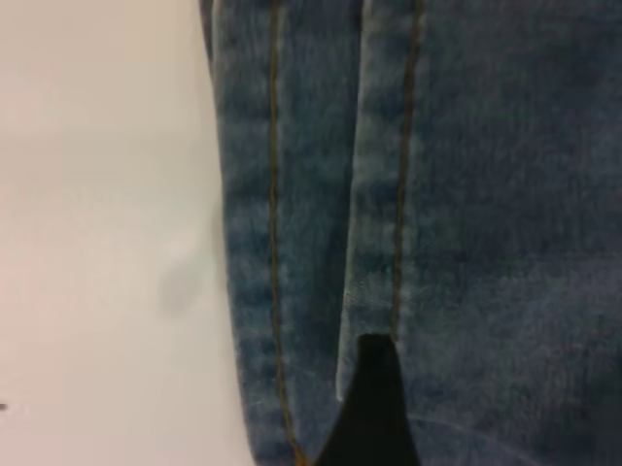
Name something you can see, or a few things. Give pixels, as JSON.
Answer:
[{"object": "tan-stitched hem", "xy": [389, 194]}]

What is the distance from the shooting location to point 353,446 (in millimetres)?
86

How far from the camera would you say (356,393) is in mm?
99

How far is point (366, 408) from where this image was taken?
0.096 meters

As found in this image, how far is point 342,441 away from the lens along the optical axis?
88 millimetres
